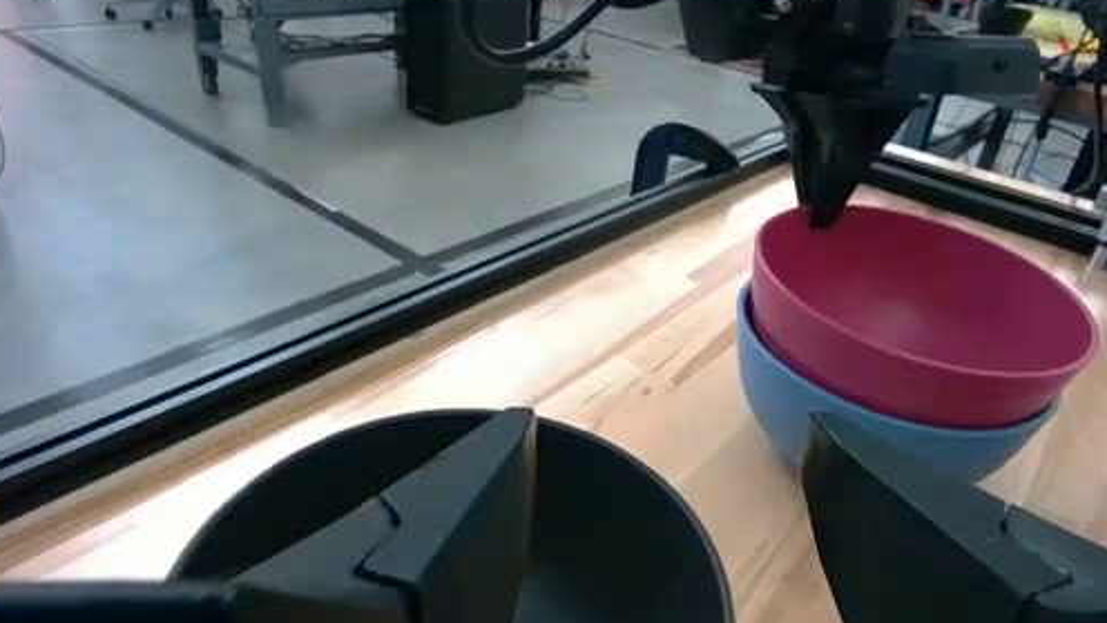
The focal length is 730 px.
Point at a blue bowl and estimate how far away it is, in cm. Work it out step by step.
Position in the image: (971, 452)
Edge pixels: (740, 365), (1001, 464)
Size in pixels = √((1001 − 740)² + (464 − 365)²) = 279 px
Real size ≈ 11.2 cm
Depth = focal length × real size ÷ size in pixels = 730 × 11.2 ÷ 279 = 29.3 cm
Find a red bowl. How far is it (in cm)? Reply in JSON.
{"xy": [911, 315], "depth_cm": 37.0}
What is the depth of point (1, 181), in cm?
251.8
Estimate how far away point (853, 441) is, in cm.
9.3
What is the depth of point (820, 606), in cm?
29.1
